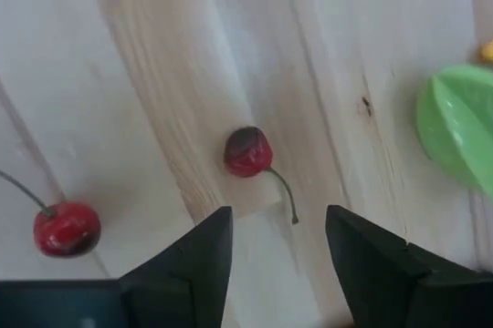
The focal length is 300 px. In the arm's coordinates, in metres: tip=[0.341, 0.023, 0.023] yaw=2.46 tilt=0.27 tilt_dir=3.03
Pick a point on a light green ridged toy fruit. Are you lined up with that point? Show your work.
Light green ridged toy fruit: at (475, 128)
Spot straight below the gripper: (257, 188)
Offset right in the image ~ 0.097 m
Offset up in the image ~ 0.030 m
Image right, in the arm's axes = (cos(yaw), sin(yaw)) = (cos(2.46), sin(2.46)) = (-0.777, 0.630)
Image up, in the arm's axes = (-sin(yaw), cos(yaw)) = (-0.630, -0.777)
Move = offset right * image right + offset up * image up = 0.097 * (-0.777, 0.630) + 0.030 * (-0.630, -0.777) = (-0.094, 0.038) m
New position = tip + move = (0.341, 0.023) + (-0.094, 0.038) = (0.247, 0.061) m
Distance to move = sqrt((-0.094)**2 + 0.038**2) = 0.101 m
Lined up (within 0.02 m)? 0.101 >= 0.02, so no
